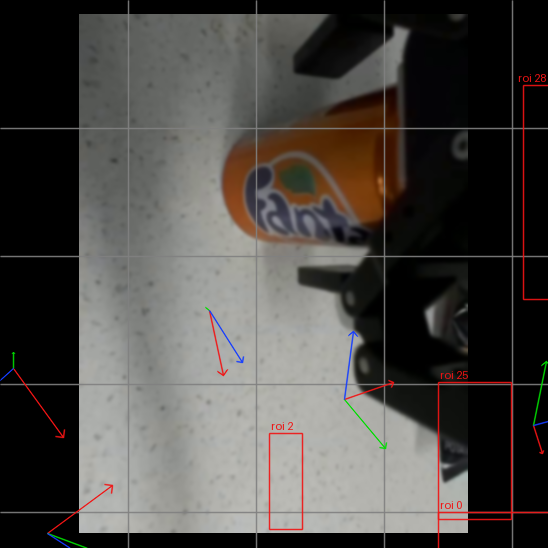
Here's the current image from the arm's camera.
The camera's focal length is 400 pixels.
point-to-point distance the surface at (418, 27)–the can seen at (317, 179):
6 cm
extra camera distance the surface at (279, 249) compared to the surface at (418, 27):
13 cm
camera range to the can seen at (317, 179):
14 cm
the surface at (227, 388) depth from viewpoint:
20 cm
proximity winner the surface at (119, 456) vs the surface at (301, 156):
The surface at (301, 156)
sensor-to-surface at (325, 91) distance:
22 cm
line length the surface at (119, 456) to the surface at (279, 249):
12 cm
